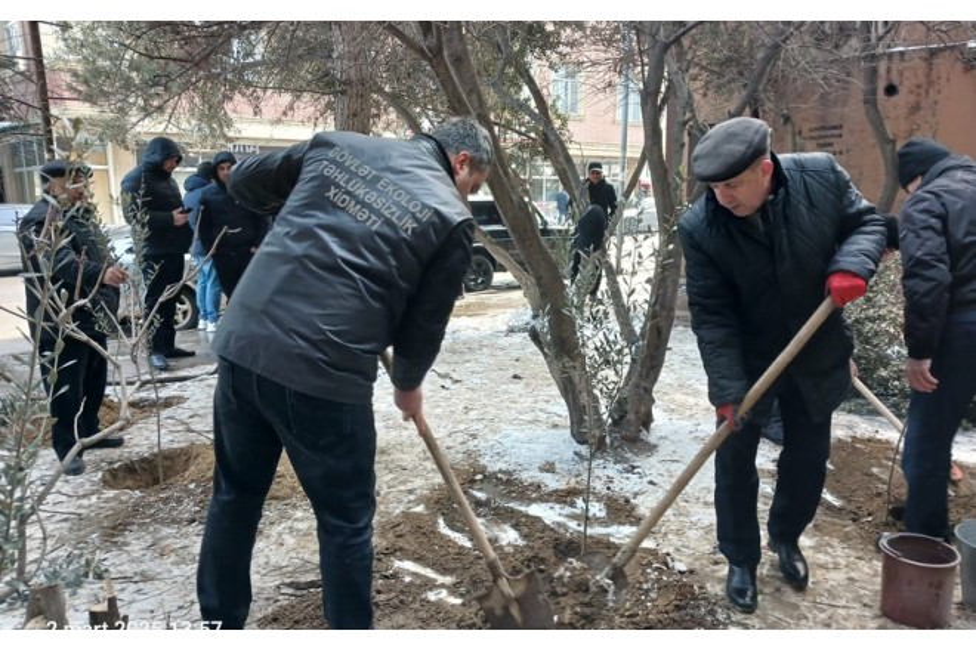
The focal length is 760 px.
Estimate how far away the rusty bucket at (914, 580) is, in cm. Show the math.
Endpoints: (918, 534), (918, 628)
True span ≈ 31.9 cm
Span in pixels = 628 − 534 = 94 px
Distance = focal length × true span / span in pixels = 760 × 31.9 / 94 = 257.9 cm
